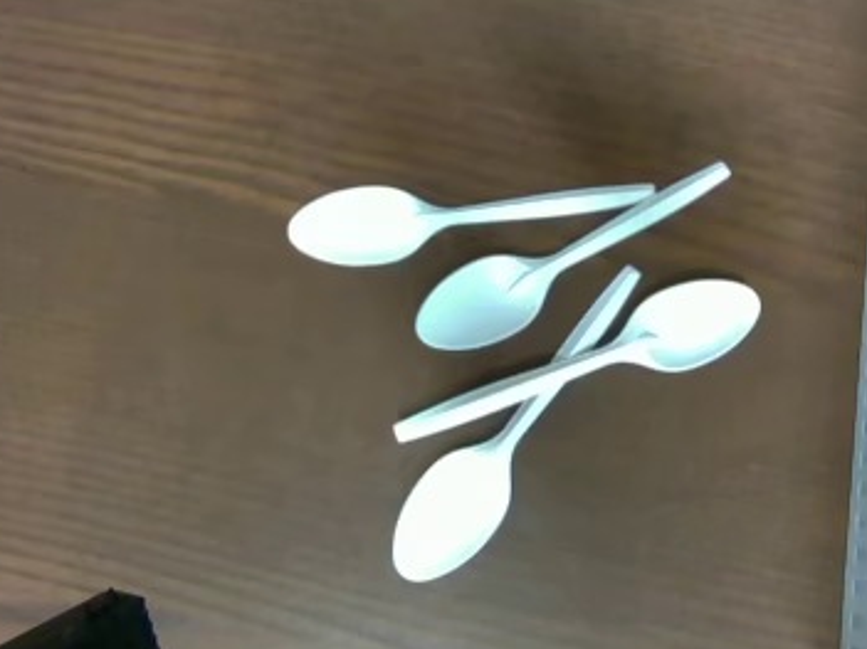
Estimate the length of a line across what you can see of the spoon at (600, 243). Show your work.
Real span ≈ 15.3 cm
Edge pixels: (418, 335), (707, 191)
Apparent span = √((707 - 418)² + (335 - 191)²) = 323 px
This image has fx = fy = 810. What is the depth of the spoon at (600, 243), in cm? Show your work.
Distance from the camera = focal length × real span / apparent span = 810 × 15.3 / 323 = 38.4 cm
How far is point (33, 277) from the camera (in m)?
0.359
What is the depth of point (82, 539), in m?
0.334
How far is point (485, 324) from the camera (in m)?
0.353
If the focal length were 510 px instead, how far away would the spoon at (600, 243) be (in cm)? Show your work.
Distance from the camera = focal length × real span / apparent span = 510 × 15.3 / 323 = 24.2 cm
